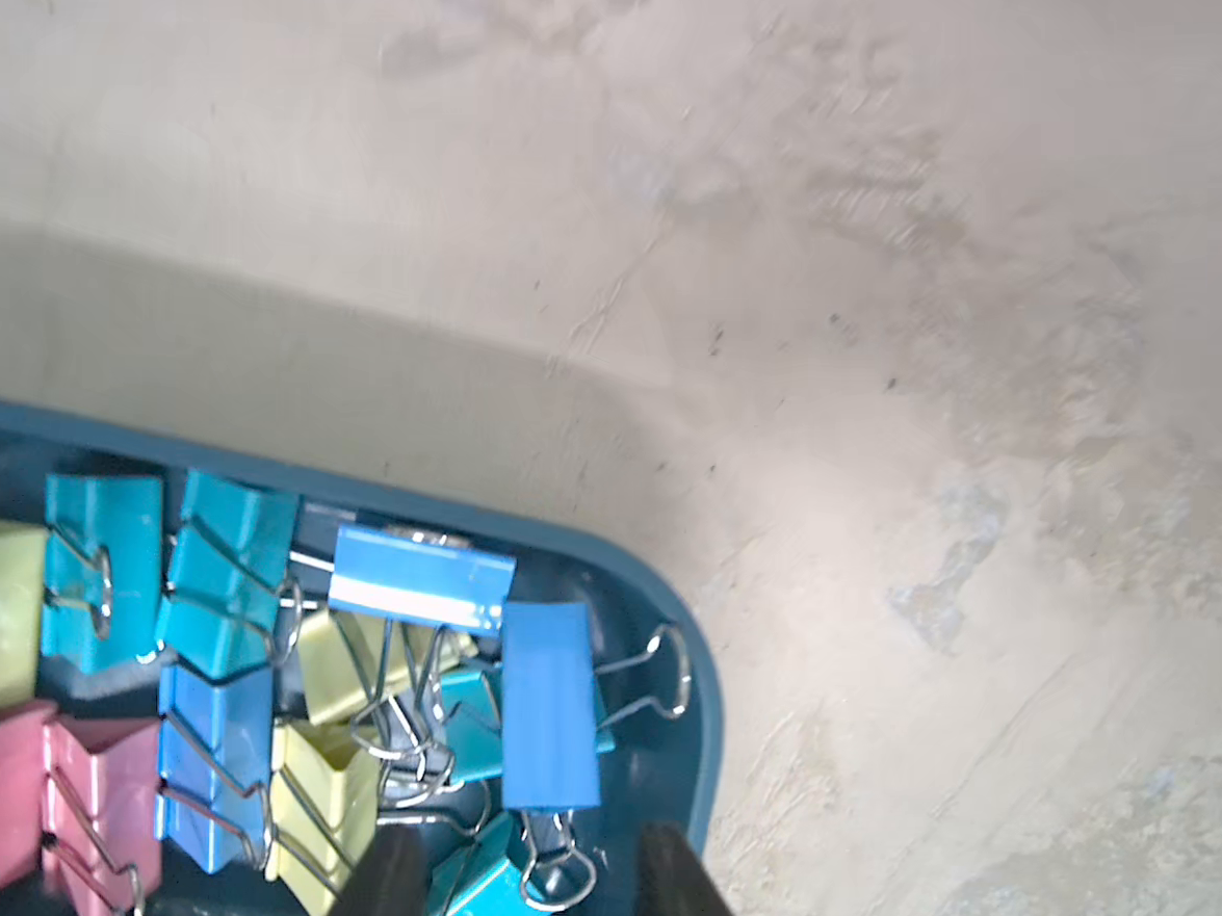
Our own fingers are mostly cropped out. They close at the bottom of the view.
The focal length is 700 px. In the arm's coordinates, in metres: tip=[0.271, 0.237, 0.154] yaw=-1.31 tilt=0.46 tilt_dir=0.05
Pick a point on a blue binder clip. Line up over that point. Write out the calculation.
Blue binder clip: at (101, 568)
Going straight down, the gripper lands at: (497, 665)
Error right in the picture ≈ -0.114 m
Error up in the picture ≈ 0.023 m
Picture right, in the arm's axes = (cos(yaw), sin(yaw)) = (cos(-1.31), sin(-1.31)) = (0.258, -0.966)
Picture up, in the arm's axes = (-sin(yaw), cos(yaw)) = (0.966, 0.258)
Move = error right · picture right + error up · picture up = -0.114 · (0.258, -0.966) + 0.023 · (0.966, 0.258) = (-0.007, 0.116) m
Goal = tip + move = (0.271, 0.237) + (-0.007, 0.116) = (0.264, 0.353) m
Distance to move = √((-0.007)² + 0.116²) = 0.116 m
Lined up before moving (within 0.02 m)? 0.116 ≥ 0.02, so no
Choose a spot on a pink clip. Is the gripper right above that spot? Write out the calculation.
Pink clip: at (101, 793)
Going straight down, the gripper lands at: (497, 665)
Error right in the picture ≈ -0.112 m
Error up in the picture ≈ -0.037 m
Picture right, in the arm's axes = (cos(yaw), sin(yaw)) = (cos(-1.31), sin(-1.31)) = (0.258, -0.966)
Picture up, in the arm's axes = (-sin(yaw), cos(yaw)) = (0.966, 0.258)
Move = error right · picture right + error up · picture up = -0.112 · (0.258, -0.966) + (-0.037) · (0.966, 0.258) = (-0.065, 0.099) m
Goal = tip + move = (0.271, 0.237) + (-0.065, 0.099) = (0.206, 0.336) m
Distance to move = √((-0.065)² + 0.099²) = 0.118 m
Lined up (within 0.02 m)? 0.118 ≥ 0.02, so no
